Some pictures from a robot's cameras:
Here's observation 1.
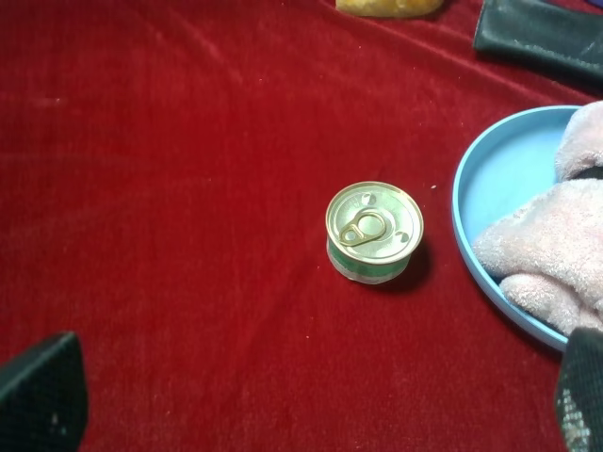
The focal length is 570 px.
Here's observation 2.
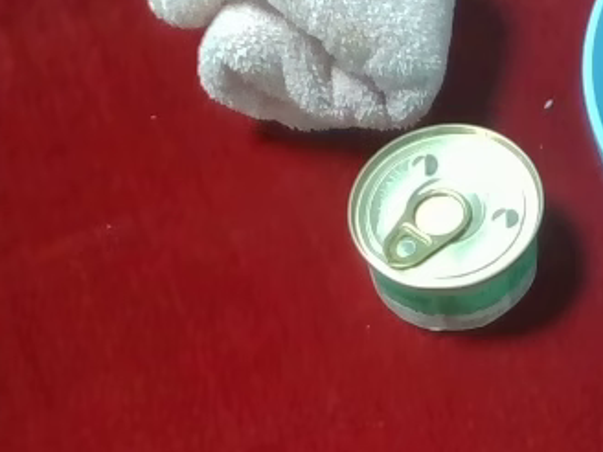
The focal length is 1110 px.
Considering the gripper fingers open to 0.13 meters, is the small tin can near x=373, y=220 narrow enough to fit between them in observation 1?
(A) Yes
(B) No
(A) Yes

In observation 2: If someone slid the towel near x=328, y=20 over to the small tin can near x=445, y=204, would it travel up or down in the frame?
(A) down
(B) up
(A) down

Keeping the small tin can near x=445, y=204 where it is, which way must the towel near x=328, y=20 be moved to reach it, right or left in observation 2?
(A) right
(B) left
(A) right

